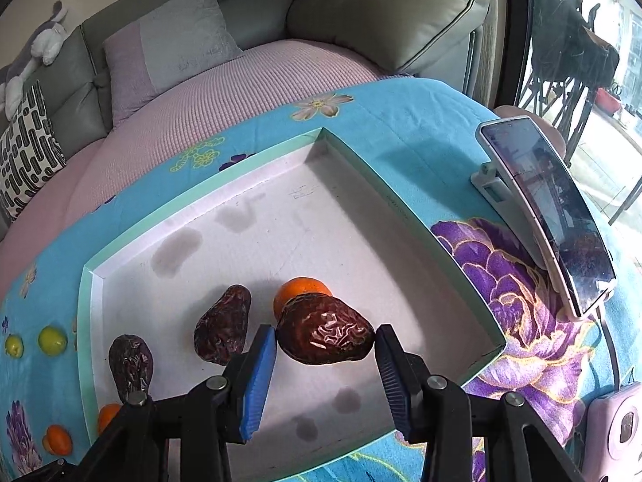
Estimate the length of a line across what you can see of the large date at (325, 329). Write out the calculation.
True size ≈ 3.2 cm
Edges: (325, 293), (325, 364)
Size in the image = 364 - 293 = 71 px
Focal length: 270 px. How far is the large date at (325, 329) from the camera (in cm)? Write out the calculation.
Depth = focal length × true size / size in the image = 270 × 3.2 / 71 = 12.2 cm
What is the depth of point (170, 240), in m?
0.236
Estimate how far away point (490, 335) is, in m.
0.133
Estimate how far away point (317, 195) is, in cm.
22.9
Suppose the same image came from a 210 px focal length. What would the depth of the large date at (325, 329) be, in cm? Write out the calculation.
Depth = focal length × true size / size in the image = 210 × 3.2 / 71 = 9.5 cm
